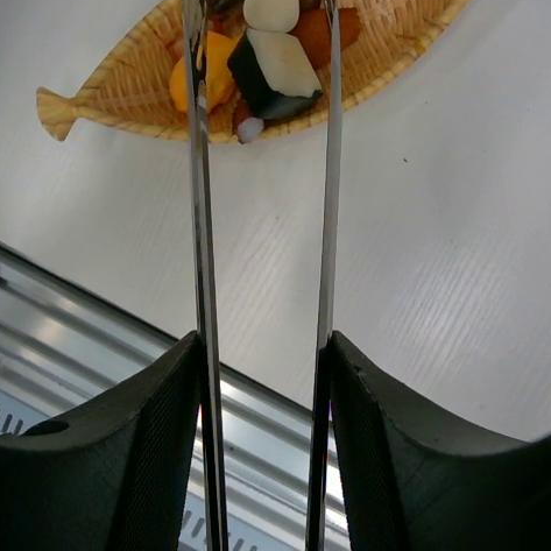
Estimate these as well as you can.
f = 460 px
| distance, fingertips to the orange leaf-shaped woven tray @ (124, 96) | 20.2 centimetres |
| the food @ (273, 73) forward distance from tips along the gripper's pointing direction | 14.9 centimetres |
